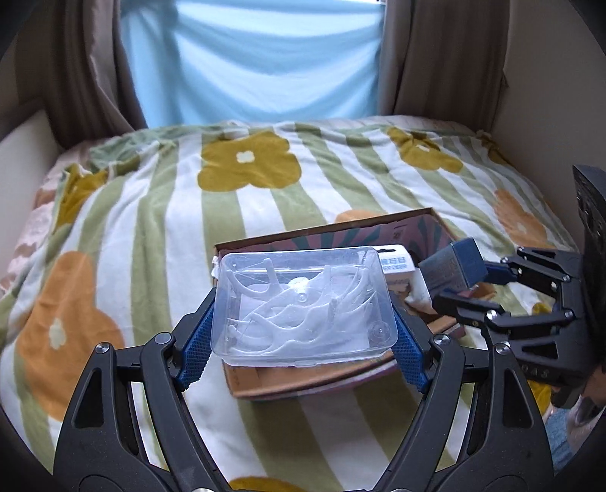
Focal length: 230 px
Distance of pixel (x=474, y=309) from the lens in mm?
roughly 116 mm
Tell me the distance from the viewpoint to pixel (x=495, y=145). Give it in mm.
roughly 765 mm
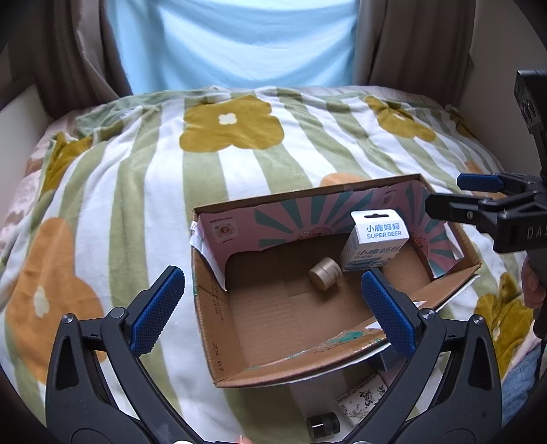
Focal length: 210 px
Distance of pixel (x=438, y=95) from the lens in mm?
roughly 823 mm
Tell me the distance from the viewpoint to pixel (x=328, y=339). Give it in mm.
roughly 207 mm
